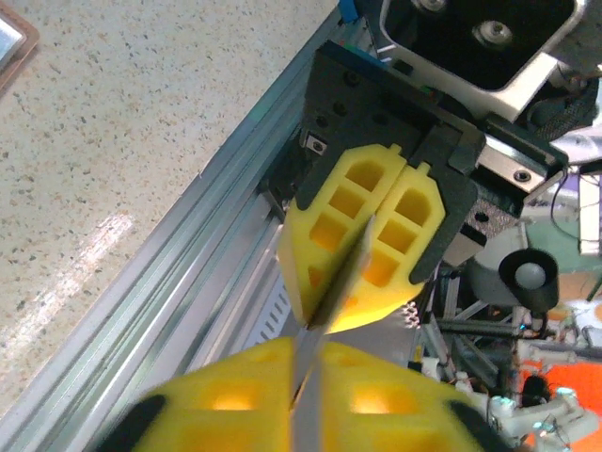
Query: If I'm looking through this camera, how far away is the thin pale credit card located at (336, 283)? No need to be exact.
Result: The camera's distance to the thin pale credit card located at (336, 283) comes out to 5 inches.
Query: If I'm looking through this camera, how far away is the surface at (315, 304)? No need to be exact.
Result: The camera's distance to the surface at (315, 304) comes out to 5 inches.
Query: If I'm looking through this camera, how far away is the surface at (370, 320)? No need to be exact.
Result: The camera's distance to the surface at (370, 320) comes out to 5 inches.
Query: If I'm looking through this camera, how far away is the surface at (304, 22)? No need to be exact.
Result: The camera's distance to the surface at (304, 22) comes out to 17 inches.
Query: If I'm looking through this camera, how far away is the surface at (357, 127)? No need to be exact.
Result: The camera's distance to the surface at (357, 127) comes out to 5 inches.
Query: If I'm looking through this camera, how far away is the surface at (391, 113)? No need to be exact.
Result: The camera's distance to the surface at (391, 113) comes out to 5 inches.
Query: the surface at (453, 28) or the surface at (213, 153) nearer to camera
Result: From the camera's viewpoint, the closer of the surface at (453, 28) and the surface at (213, 153) is the surface at (453, 28).
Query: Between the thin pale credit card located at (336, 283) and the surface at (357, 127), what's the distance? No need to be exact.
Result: Going straight from the thin pale credit card located at (336, 283) to the surface at (357, 127) covers 2 inches.
